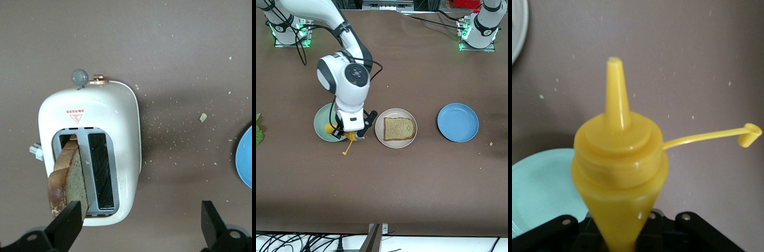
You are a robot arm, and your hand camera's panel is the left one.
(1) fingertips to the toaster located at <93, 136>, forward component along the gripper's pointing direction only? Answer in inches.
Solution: approximately 5.6 in
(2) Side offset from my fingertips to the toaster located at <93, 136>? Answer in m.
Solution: left by 0.081 m
